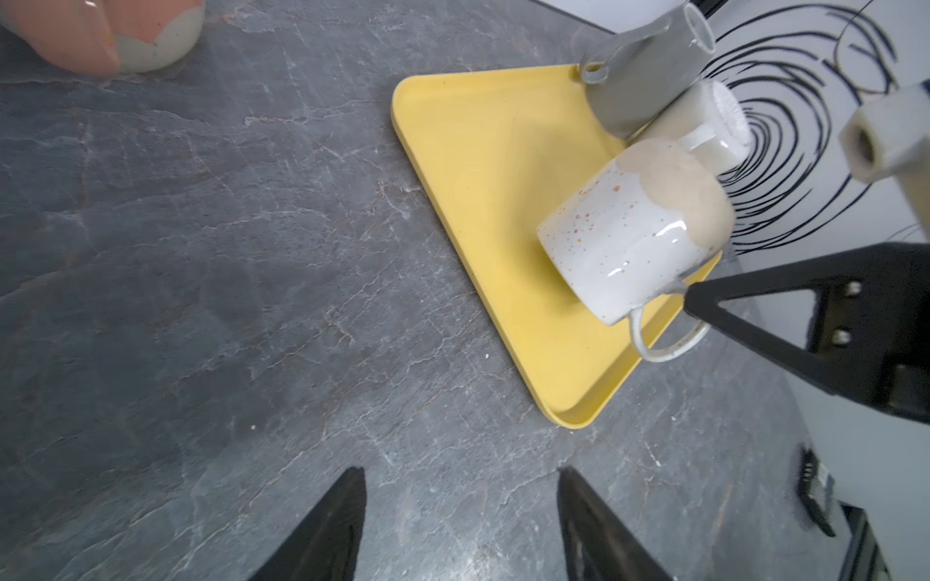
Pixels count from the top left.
Turning the image 90 degrees counterclockwise, in which half would the grey mug seen at (x=639, y=71) land, top or bottom?
Answer:
top
When the grey mug seen at (x=639, y=71) is dragged toward the photo's centre, which side of it trails, right or left?
Answer:
right
